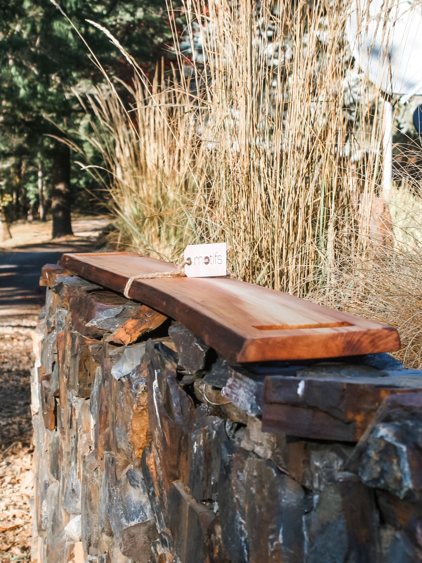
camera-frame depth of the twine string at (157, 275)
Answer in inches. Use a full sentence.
Seen from the camera, the twine string at (157, 275) lies at a depth of 57.4 inches.
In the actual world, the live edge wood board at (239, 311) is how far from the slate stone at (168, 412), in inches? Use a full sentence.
Going straight from the live edge wood board at (239, 311) to the slate stone at (168, 412) covers 7.9 inches.
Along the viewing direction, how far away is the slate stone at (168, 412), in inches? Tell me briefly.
The depth of the slate stone at (168, 412) is 48.4 inches.
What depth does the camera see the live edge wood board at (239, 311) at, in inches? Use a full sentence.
In this image, the depth of the live edge wood board at (239, 311) is roughly 45.6 inches.
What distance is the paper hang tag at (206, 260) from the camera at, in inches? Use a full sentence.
From the viewpoint of this photo, the paper hang tag at (206, 260) is 59.3 inches away.
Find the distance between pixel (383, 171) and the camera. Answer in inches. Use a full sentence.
The estimated depth of pixel (383, 171) from the camera is 71.2 inches.
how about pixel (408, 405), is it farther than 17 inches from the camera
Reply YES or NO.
YES
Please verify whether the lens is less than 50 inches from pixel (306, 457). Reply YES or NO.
YES
